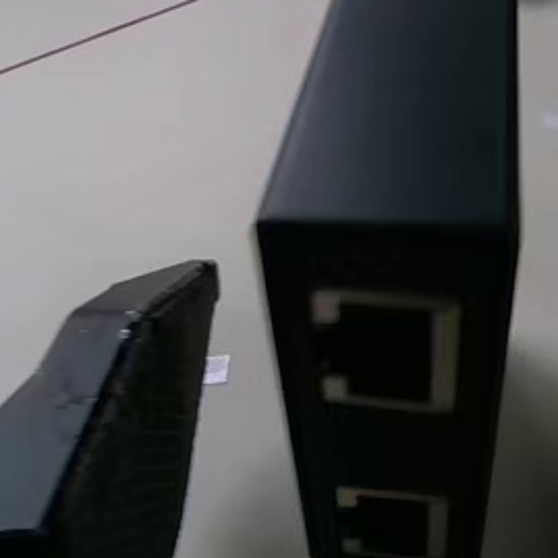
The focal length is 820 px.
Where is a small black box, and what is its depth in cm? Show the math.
Pixel: (391, 264)
Opposite edges: (262, 273), (515, 273)
Apparent size = 515 - 262 = 253 px
Actual size ≈ 2.1 cm
Depth = focal length * actual size / apparent size = 820 * 2.1 / 253 = 6.8 cm
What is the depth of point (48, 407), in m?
0.066
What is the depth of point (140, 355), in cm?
7.4
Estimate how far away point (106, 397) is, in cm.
6.7
